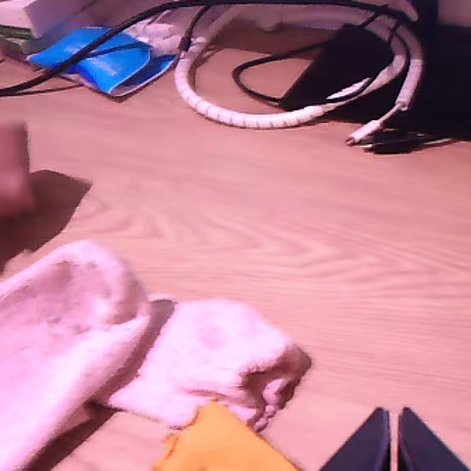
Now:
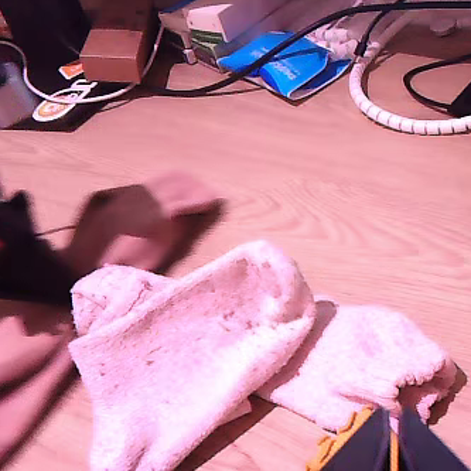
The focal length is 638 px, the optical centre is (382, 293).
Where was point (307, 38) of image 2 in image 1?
[126, 33]
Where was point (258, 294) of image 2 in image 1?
[85, 297]
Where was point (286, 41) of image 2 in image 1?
[103, 36]
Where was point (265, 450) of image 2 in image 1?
[107, 456]
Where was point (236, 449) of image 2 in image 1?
[76, 458]
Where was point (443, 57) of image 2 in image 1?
[271, 52]
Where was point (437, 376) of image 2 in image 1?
[281, 362]
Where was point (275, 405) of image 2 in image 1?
[114, 409]
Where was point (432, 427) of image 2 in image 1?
[281, 412]
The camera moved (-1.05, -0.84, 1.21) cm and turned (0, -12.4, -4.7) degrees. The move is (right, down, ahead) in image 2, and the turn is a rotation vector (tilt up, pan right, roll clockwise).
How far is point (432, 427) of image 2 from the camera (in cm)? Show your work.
In image 1: (281, 412)
Lens distortion: small
Without the rotation = (281, 412) rotated by (0, 12.4, 4.7) degrees = (411, 408)
Shift in x = 411 - 432 = -21 px
Pixels from centre = 411 - 382 = 29 px
Depth = (focal length * move right - pixels from centre * move ahead) / shift = (638 * (-1.05) - 29 * 1.21) / (-21) = (-669.9 - 35.09) / (-21) = -704.99 / (-21) = 33.6 cm
